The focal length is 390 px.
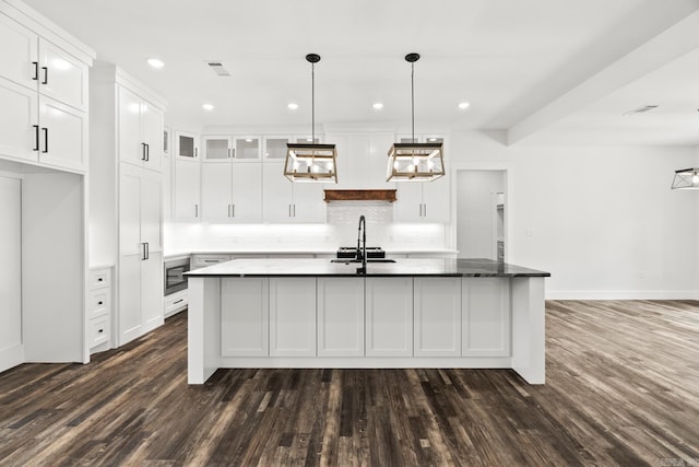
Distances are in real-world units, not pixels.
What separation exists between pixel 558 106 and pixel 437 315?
328cm

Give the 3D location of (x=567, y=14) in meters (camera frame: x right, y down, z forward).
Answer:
(1.66, -1.66, 2.94)

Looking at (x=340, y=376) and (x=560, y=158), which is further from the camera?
(x=560, y=158)

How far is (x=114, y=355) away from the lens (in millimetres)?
3791

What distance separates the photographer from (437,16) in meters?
2.98

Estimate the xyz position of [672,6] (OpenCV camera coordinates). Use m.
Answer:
(2.34, -1.65, 2.80)

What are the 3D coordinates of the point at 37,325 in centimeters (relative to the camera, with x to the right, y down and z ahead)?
(-288, 85, 357)

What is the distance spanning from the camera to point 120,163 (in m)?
4.05

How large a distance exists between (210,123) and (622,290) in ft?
24.1

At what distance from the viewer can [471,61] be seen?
3.76 m

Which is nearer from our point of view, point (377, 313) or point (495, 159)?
point (377, 313)

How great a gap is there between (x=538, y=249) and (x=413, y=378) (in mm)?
4362

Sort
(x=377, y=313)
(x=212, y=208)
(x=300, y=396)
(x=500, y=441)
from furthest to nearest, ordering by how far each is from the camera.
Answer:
1. (x=212, y=208)
2. (x=377, y=313)
3. (x=300, y=396)
4. (x=500, y=441)

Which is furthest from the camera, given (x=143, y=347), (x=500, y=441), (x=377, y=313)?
(x=143, y=347)

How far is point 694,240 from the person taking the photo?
656 cm

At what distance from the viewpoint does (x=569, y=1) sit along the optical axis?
9.09ft

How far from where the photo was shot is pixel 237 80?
4.25m

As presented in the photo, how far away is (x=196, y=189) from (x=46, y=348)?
3114 millimetres

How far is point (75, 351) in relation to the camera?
3.58 m

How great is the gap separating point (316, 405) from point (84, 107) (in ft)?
11.0

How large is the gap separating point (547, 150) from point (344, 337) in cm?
515

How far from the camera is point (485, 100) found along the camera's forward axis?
489 centimetres

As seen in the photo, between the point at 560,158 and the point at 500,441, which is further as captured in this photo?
the point at 560,158
